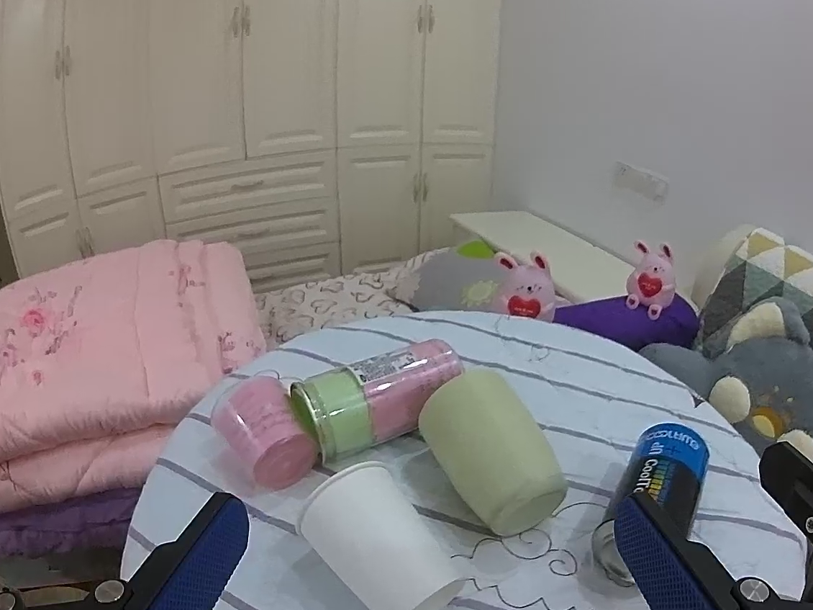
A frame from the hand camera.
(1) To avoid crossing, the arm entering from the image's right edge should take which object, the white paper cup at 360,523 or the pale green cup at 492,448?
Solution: the pale green cup
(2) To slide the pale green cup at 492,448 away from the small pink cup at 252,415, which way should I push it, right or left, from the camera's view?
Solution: right
